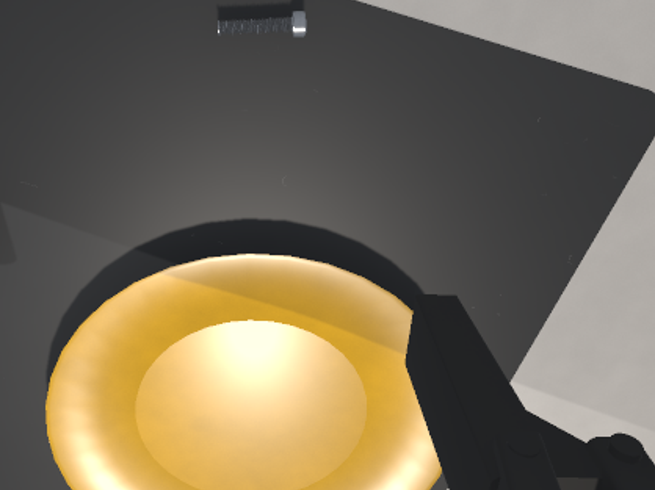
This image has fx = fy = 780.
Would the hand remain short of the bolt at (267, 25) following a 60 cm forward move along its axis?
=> No.
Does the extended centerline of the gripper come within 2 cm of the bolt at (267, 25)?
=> No.
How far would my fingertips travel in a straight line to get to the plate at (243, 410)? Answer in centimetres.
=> 36.2
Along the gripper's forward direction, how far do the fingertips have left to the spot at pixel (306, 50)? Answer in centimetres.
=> 25.8
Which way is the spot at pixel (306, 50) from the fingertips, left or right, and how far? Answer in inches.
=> right: 2.0
